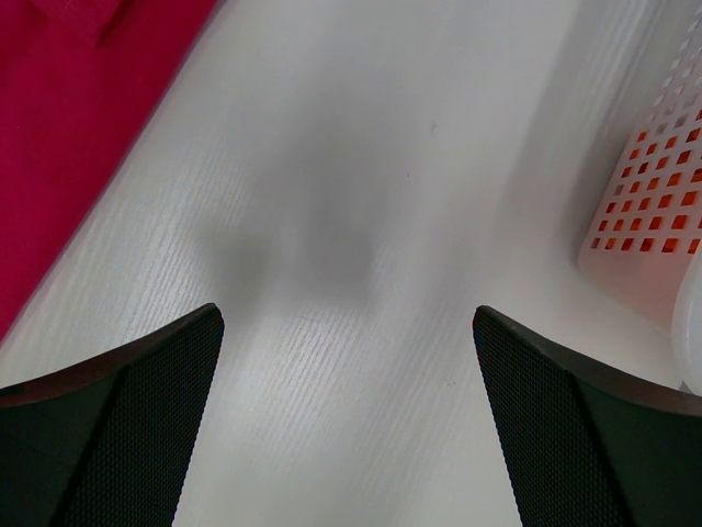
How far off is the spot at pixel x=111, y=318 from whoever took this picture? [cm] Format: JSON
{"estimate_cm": 20.6}
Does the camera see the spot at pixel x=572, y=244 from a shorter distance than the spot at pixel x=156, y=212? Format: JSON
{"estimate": false}
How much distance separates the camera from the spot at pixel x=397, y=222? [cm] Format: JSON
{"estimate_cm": 22.9}
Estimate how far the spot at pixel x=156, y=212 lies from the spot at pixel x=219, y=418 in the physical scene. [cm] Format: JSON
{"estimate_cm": 11.1}
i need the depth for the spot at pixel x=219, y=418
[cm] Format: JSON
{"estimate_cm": 22.5}
